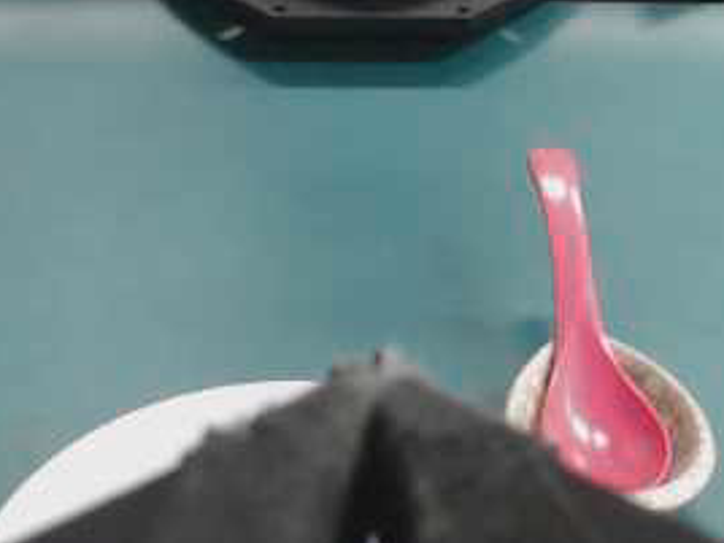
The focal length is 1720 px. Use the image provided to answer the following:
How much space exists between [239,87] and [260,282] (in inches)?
5.63

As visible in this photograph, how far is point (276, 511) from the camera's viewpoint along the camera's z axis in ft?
0.29

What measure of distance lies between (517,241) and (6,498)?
22.5 centimetres

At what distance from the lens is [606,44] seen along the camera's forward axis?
783mm

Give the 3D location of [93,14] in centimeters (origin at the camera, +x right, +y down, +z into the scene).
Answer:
(-12.4, -11.8, 79.9)

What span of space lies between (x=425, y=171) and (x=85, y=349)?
170 millimetres

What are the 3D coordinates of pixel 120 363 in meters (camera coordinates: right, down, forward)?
(-0.083, 0.032, 0.590)

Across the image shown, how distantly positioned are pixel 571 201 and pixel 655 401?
71 mm

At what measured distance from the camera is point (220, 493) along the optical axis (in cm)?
9.0

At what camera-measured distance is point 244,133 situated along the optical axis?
718mm

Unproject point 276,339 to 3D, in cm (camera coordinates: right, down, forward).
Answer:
(-3.0, 2.4, 60.4)

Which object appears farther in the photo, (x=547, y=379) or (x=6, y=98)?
(x=6, y=98)

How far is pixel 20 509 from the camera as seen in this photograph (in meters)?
0.49

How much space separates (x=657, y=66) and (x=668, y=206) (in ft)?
0.37

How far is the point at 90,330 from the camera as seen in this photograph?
23.80 inches

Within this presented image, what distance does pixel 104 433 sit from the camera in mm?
512

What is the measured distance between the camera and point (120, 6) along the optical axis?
2.650ft

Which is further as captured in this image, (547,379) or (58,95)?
(58,95)

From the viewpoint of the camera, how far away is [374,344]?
1.968 feet

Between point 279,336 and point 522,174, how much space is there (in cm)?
14.4
